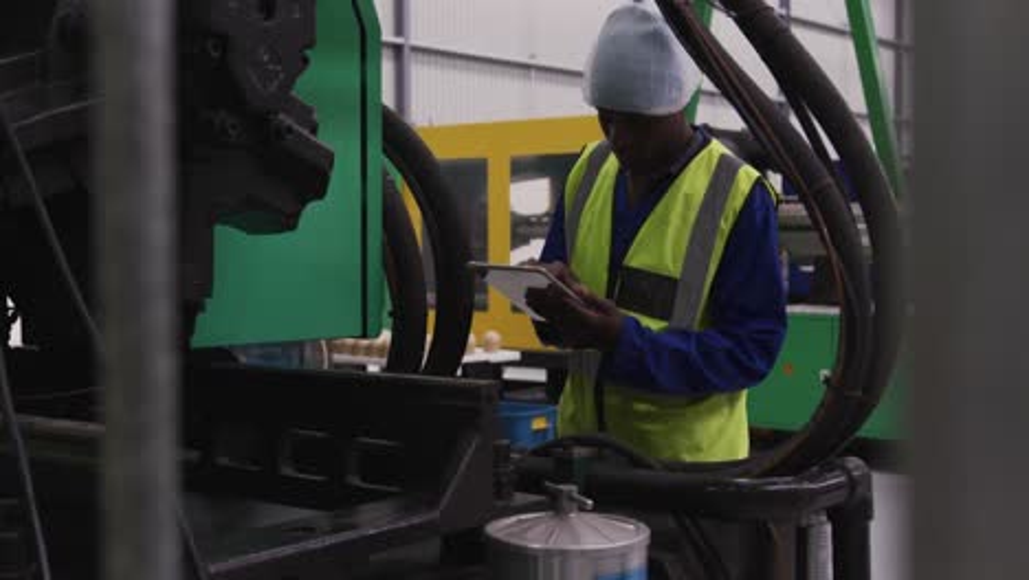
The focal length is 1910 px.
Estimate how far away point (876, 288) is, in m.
3.019
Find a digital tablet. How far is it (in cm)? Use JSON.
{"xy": [519, 282], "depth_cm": 347.9}
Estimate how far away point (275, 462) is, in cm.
283.6
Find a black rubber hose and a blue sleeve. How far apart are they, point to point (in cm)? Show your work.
Black rubber hose: pixel (440, 242), depth ~ 331.8 cm
Blue sleeve: pixel (731, 319), depth ~ 346.5 cm
Difference across the image ~ 53.9 cm
Depth difference = 346.5 - 331.8 = 14.7 cm
Straight-line distance = sqrt(difference across the image**2 + depth difference**2) = sqrt(53.9**2 + 14.7**2) = 55.9 cm
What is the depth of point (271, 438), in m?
2.854
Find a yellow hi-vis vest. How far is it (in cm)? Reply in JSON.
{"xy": [658, 299], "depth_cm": 352.2}
